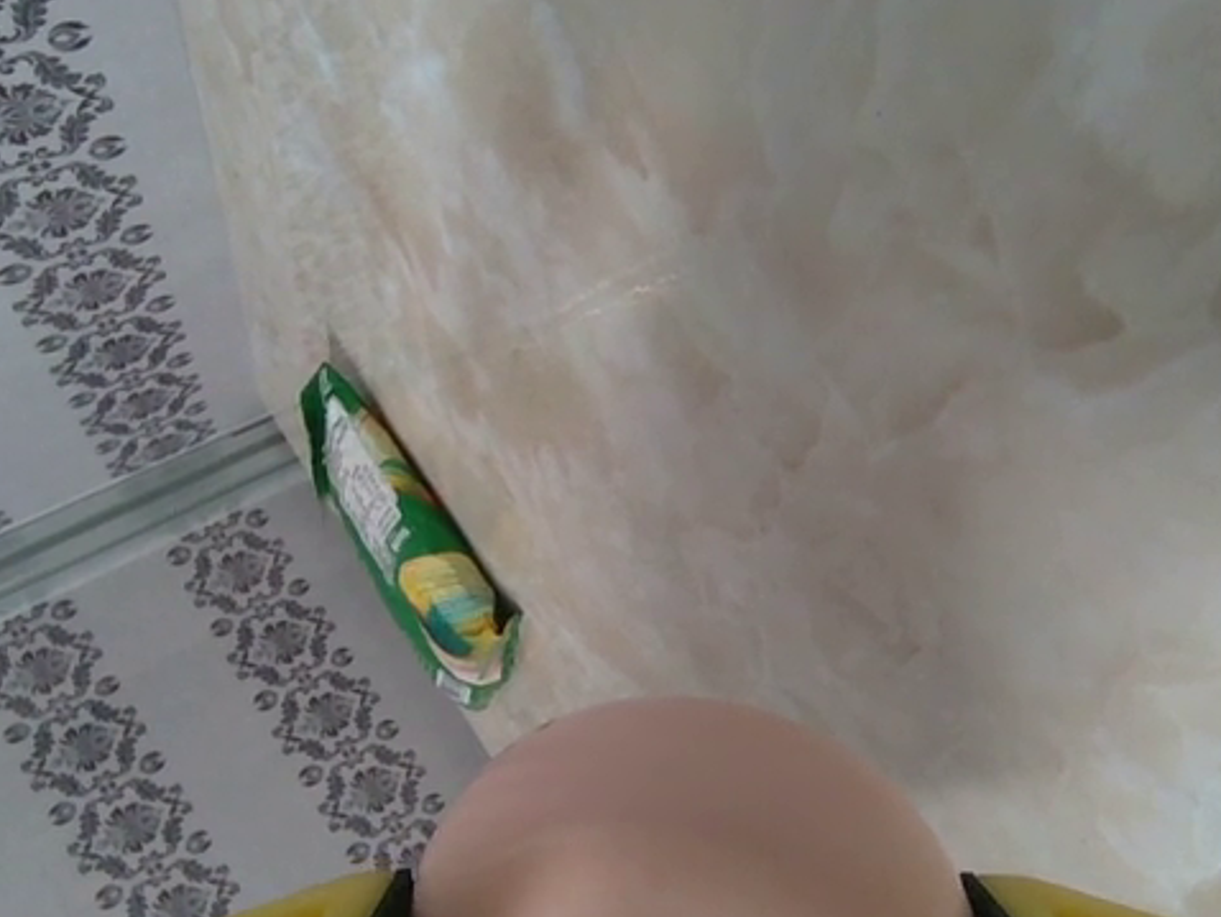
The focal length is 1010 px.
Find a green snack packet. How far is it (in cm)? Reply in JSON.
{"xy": [463, 627], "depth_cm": 42.1}
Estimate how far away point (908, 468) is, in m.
0.175
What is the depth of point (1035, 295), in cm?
13.6
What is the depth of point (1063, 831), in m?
0.189
